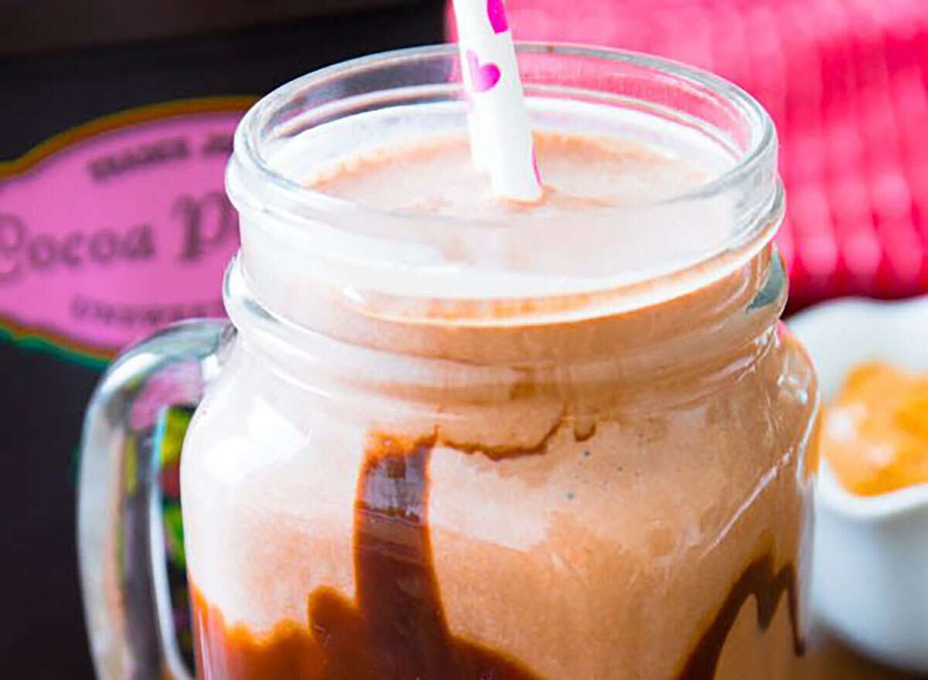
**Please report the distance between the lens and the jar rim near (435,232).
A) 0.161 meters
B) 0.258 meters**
B)

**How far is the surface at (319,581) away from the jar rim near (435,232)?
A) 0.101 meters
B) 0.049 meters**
B)

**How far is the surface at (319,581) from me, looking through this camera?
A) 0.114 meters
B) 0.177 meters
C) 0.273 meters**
C)

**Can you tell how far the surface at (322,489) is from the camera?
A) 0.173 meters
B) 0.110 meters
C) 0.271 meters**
C)

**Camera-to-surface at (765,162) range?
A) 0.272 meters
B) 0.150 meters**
A)

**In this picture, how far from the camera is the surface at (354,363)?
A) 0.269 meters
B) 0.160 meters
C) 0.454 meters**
A)

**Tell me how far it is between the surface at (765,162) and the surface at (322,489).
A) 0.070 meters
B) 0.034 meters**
A)

